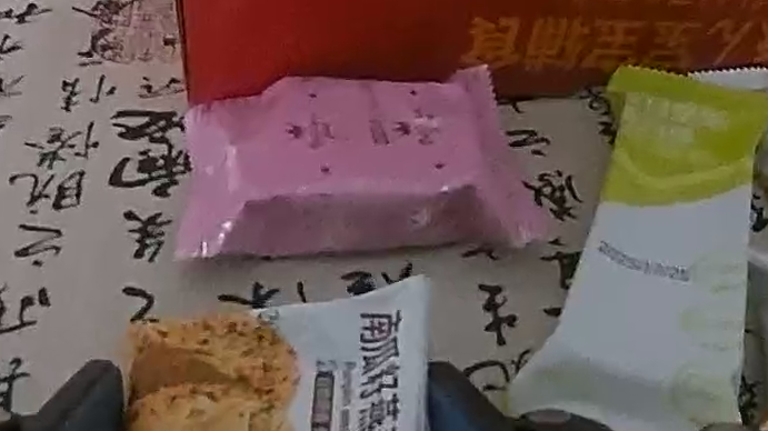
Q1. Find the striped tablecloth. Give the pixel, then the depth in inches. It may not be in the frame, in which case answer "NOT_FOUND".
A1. NOT_FOUND

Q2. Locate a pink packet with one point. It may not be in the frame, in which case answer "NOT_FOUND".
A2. column 345, row 169

